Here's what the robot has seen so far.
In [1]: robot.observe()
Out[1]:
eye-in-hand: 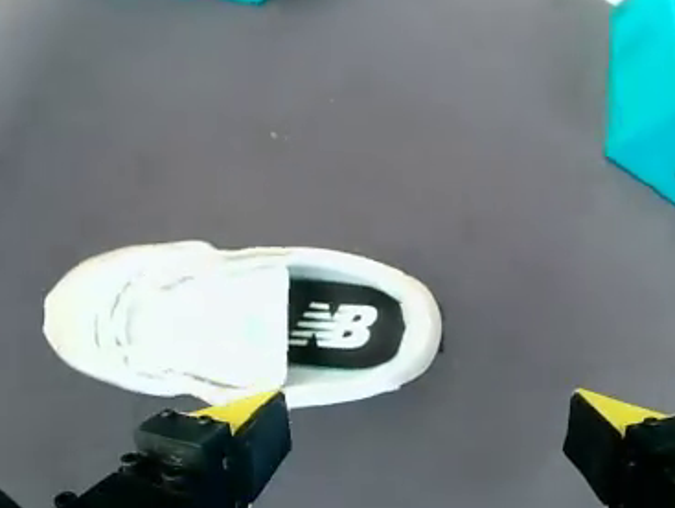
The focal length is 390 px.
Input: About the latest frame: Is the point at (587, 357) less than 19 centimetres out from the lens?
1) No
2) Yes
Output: 1) No
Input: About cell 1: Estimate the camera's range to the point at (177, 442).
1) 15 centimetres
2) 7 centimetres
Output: 2) 7 centimetres
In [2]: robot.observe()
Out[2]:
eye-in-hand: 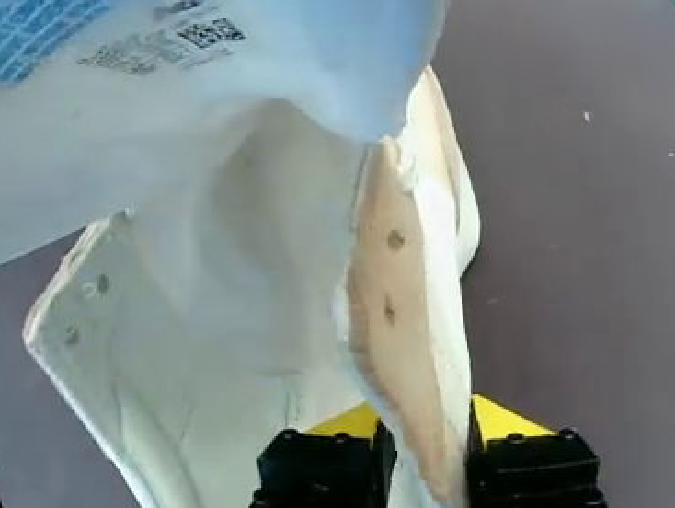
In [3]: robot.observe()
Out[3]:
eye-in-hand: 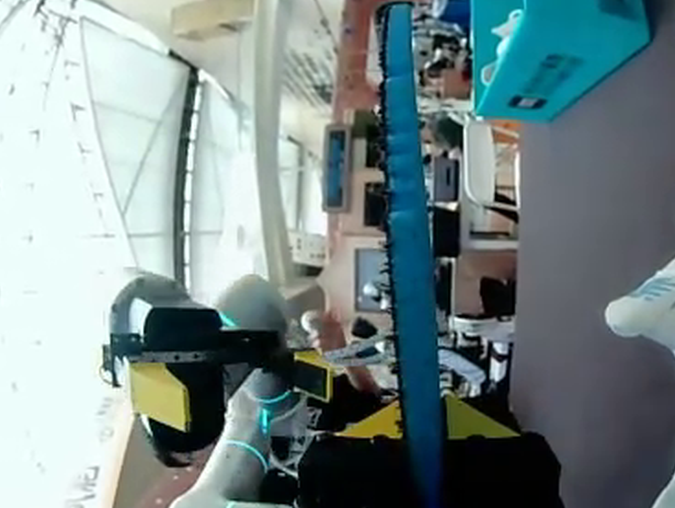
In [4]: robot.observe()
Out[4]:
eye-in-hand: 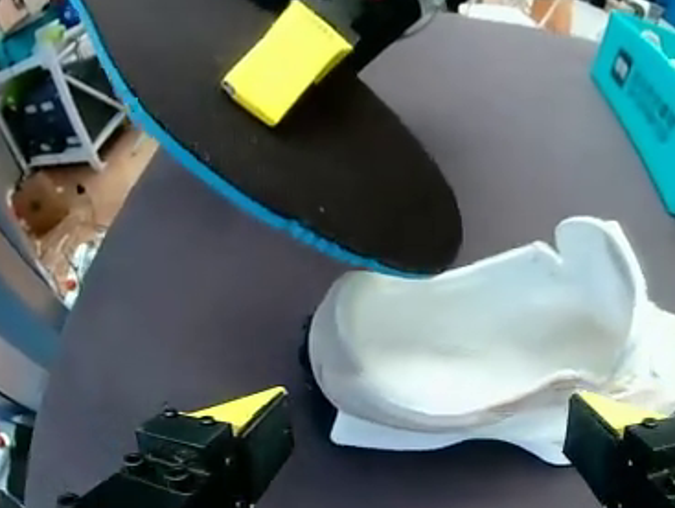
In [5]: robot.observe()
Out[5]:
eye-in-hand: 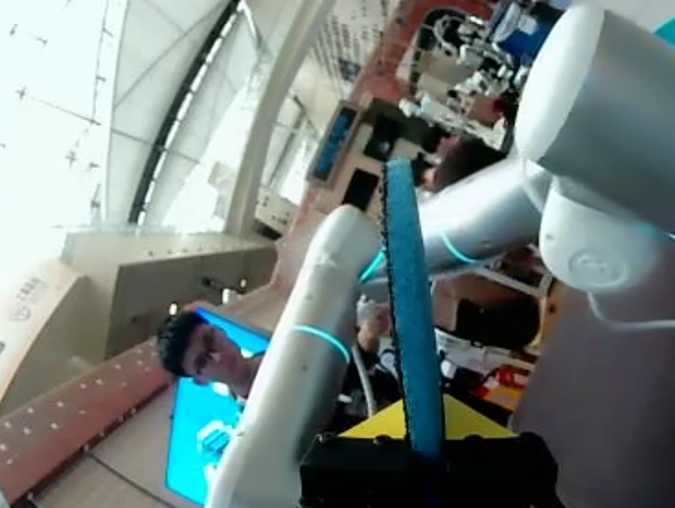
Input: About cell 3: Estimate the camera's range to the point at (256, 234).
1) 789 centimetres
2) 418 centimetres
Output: 1) 789 centimetres
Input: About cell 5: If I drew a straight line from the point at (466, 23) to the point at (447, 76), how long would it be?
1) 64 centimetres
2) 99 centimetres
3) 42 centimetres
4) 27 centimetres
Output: 2) 99 centimetres
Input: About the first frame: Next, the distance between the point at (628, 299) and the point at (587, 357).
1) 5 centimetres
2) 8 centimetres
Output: 2) 8 centimetres
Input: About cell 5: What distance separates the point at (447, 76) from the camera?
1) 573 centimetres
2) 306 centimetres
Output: 1) 573 centimetres
